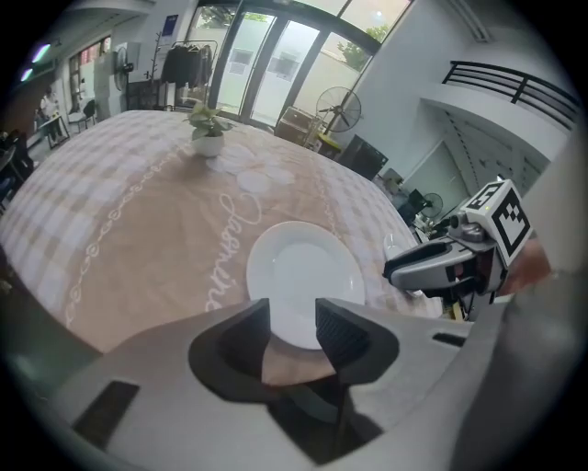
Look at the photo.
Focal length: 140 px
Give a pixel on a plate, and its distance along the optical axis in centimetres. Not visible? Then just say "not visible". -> (303,275), 15.8 centimetres
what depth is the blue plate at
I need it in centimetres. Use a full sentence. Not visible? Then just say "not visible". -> not visible
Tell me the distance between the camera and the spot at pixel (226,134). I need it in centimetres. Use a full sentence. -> From the lens, the spot at pixel (226,134) is about 30.7 centimetres away.
